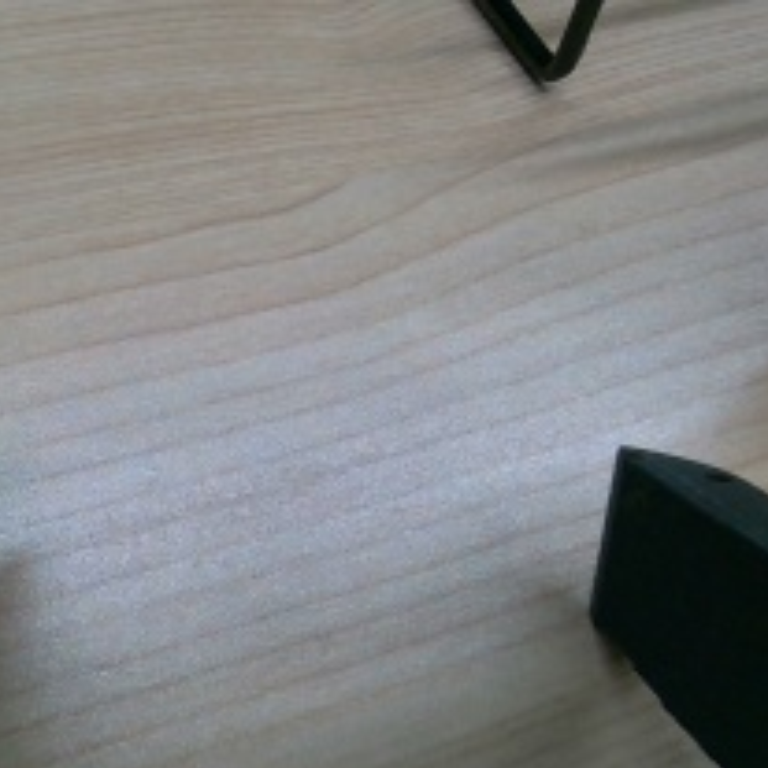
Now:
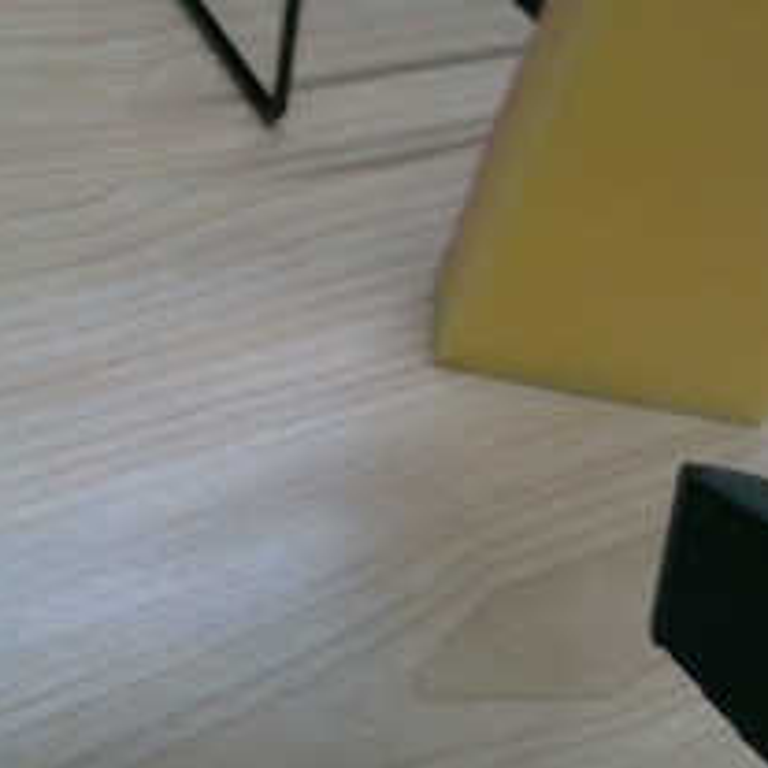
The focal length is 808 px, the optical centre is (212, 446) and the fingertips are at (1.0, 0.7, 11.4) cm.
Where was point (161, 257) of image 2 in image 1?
[411, 293]
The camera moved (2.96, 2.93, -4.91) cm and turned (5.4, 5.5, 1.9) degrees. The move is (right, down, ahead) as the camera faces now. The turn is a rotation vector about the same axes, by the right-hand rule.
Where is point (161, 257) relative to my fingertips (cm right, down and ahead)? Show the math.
Same point in image 1: (411, 293)
Lens distortion: small
Without the rotation = (411, 293) rotated by (-5.4, -5.5, -1.9) degrees = (325, 368)
Parallax in x = 325 − 161 = 164 px
Pixels from centre = 325 − 212 = 113 px
Depth = (focal length × move right − pixels from centre × move ahead) / parallax = (808 × 2.96 − 113 × (-4.91)) / 164 = (2391.68 − (-554.83)) / 164 = 2946.51 / 164 = 18.0 cm
Right of the camera = (x − centre x) × depth / focal length = (161 − 212) × 18.0 / 808 = -1.1 cm
Down from the camera = (y − centre y) × depth / focal length = (257 − 446) × 18.0 / 808 = -4.2 cm
From the fingertips = (right, down, depth) − fingertips = (-1.1, -4.2, 18.0) − (1.0, 0.7, 11.4) = (-2.1, -4.9, 6.6) cm
Would closing now pinch that exact spot? no
